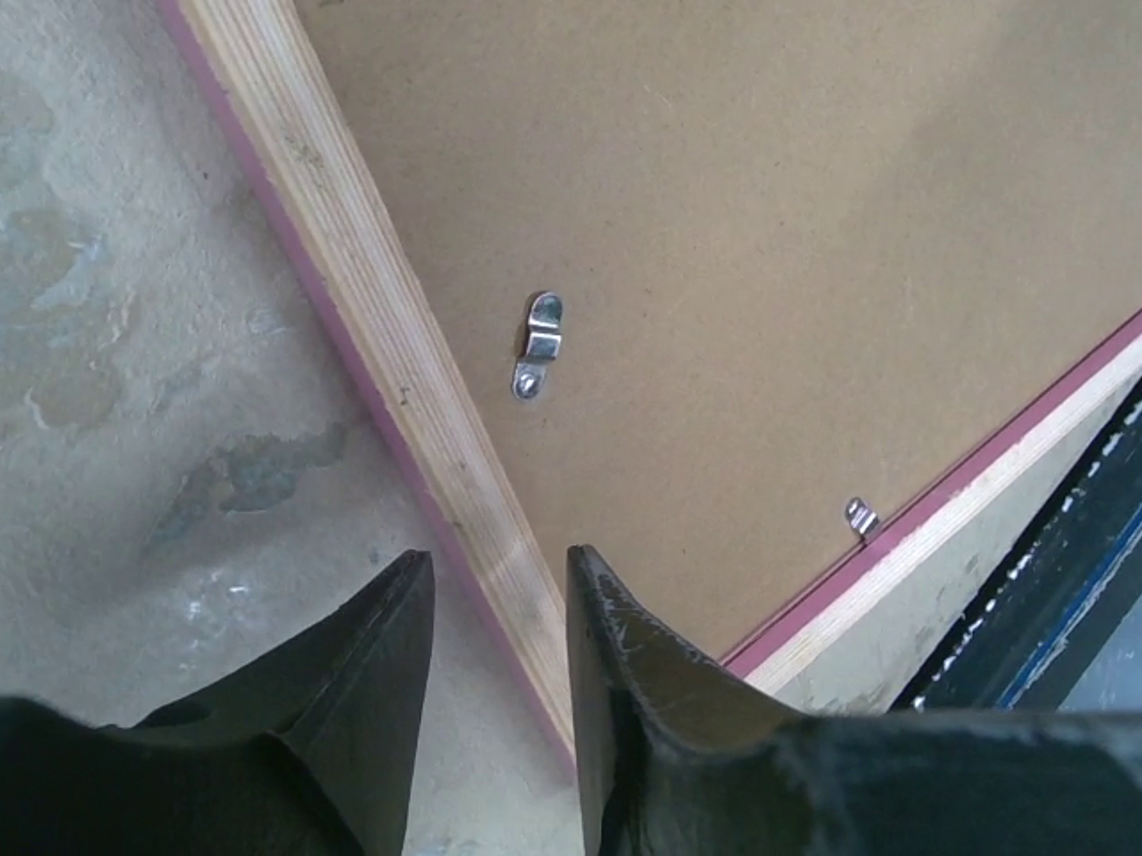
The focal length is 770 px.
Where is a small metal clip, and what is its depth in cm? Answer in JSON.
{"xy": [543, 321], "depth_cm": 16.2}
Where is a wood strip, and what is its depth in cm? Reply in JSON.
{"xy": [243, 43], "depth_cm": 11.4}
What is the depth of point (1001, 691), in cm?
34.6
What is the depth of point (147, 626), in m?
0.147
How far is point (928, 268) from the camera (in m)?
0.223
